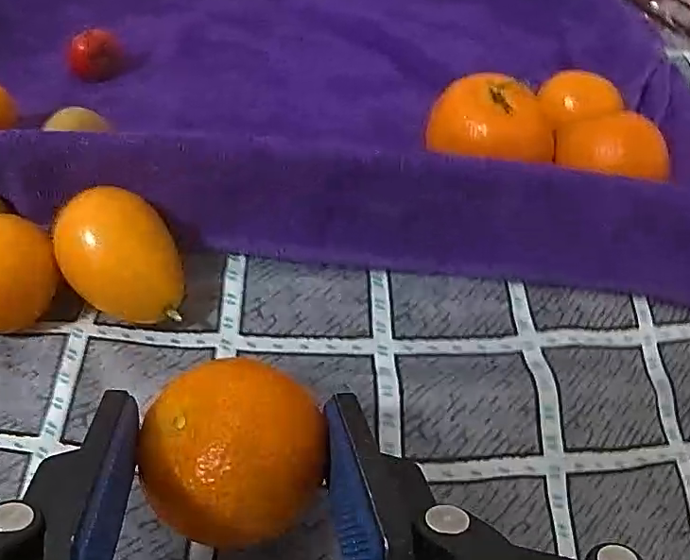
more remote of the spot at pixel column 467, row 310 and the spot at pixel column 38, row 59: The spot at pixel column 38, row 59.
more remote of the spot at pixel column 189, row 350 and the spot at pixel column 274, row 29: The spot at pixel column 274, row 29.
more remote of the spot at pixel column 437, row 415 and the spot at pixel column 116, row 472: The spot at pixel column 437, row 415.
the spot at pixel column 388, row 335 distance from lens: 16.1 centimeters.
dist the spot at pixel column 467, row 310 to the spot at pixel column 274, row 29: 17.7 centimeters.
